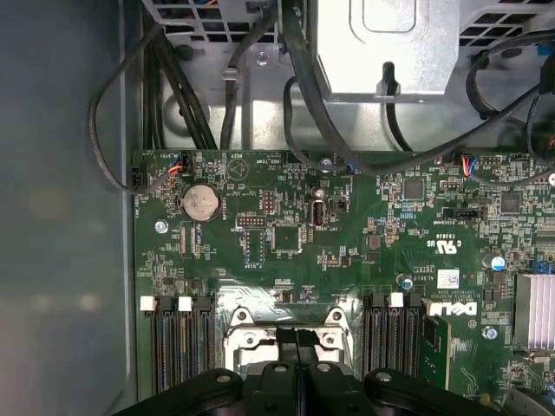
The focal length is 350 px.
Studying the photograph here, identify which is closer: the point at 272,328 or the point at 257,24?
the point at 257,24

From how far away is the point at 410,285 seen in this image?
19.6 centimetres

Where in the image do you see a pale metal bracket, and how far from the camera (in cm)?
[381, 43], 11.5 cm

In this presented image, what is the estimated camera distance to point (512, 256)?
8.07 inches

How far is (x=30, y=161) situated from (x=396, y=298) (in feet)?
0.584

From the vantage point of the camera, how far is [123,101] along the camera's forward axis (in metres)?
0.190

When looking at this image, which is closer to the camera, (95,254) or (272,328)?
(95,254)

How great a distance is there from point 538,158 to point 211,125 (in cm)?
19.0

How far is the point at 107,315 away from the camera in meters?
0.174

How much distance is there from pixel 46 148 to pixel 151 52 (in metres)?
0.110

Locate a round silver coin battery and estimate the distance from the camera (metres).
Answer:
(200, 202), 0.195 metres

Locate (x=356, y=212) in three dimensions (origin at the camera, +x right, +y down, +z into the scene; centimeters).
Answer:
(4.7, 0.0, 20.3)

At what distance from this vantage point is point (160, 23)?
17.7 cm

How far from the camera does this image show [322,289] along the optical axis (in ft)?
0.672

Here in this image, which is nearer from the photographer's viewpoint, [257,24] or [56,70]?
[56,70]

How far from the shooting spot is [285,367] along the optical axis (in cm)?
11.3

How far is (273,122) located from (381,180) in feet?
0.243

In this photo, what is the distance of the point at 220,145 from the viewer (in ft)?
0.687

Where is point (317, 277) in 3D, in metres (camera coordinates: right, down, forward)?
(0.025, 0.038, 0.204)

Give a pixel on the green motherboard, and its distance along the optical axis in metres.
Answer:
(347, 259), 0.203 metres
